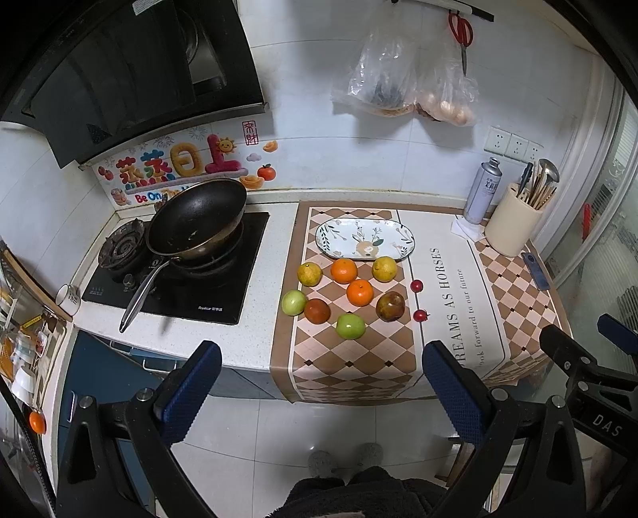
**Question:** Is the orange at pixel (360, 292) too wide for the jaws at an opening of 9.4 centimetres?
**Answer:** Nope

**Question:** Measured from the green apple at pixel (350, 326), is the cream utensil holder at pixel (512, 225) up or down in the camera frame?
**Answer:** Up

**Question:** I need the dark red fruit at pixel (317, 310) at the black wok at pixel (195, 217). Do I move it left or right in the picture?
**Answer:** Left

